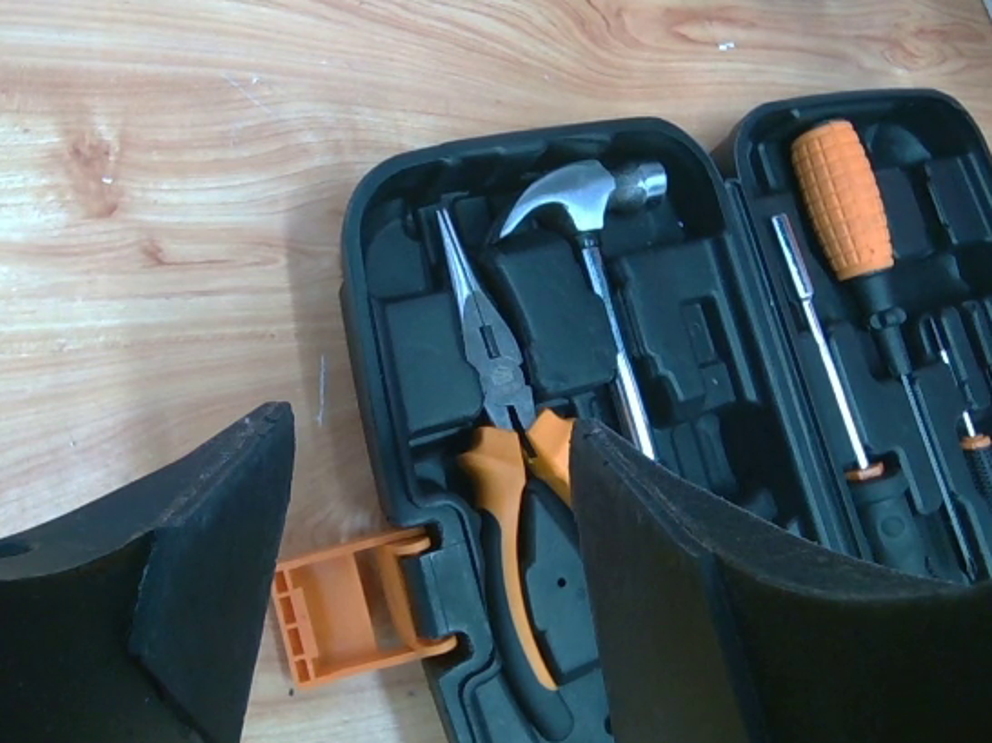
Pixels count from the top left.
In the wrist camera image, does the orange latch need to be moved right or left to be at the case at [731, 371]?
right
When the orange latch is moved to the case at [731, 371], is the motion up or down in the image?
up
Would going 5 cm forward leave the gripper's fingertips short of the case at [731, 371]? Return a boolean.
True
